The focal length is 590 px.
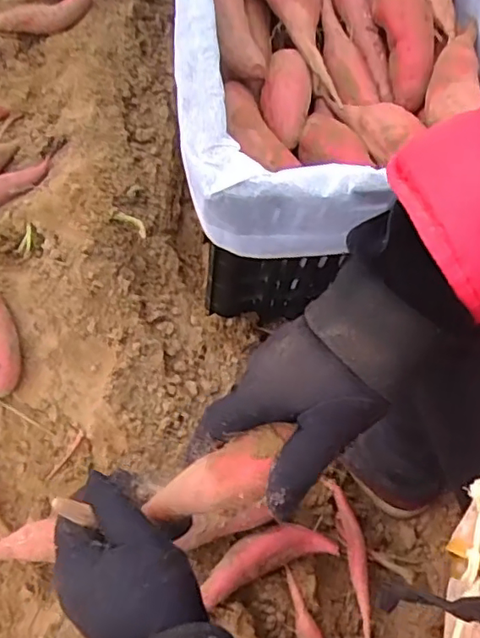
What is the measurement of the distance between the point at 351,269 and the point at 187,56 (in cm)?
31.7

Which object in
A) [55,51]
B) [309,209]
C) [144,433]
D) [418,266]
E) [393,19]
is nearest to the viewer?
[418,266]

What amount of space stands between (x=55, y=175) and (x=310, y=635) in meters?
0.558

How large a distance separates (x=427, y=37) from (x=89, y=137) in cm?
39.5

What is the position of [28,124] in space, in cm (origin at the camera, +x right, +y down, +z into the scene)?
(-26.9, -24.7, 73.8)

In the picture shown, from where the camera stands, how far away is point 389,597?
605mm

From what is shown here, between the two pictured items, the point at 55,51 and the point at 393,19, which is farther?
the point at 55,51

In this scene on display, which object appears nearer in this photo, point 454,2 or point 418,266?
point 418,266

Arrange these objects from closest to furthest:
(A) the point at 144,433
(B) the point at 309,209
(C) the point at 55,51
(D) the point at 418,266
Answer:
(D) the point at 418,266, (B) the point at 309,209, (A) the point at 144,433, (C) the point at 55,51

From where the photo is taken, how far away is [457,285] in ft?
0.889

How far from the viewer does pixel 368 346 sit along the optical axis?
0.278m

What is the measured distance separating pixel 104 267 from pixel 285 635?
1.344ft

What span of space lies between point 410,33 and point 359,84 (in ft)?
0.239

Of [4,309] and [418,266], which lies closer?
[418,266]

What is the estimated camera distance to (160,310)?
2.134ft

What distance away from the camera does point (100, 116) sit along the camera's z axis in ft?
2.314

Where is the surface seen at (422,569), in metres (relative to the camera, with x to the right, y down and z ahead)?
(0.195, 0.267, 0.628)

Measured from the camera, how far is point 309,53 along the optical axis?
2.035ft

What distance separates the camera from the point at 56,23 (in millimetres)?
774

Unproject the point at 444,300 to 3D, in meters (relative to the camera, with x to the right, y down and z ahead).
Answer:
(0.094, -0.009, 0.270)

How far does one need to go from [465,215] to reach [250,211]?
0.728ft

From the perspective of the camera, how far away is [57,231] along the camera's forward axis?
625 millimetres

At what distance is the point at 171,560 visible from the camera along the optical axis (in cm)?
29.7
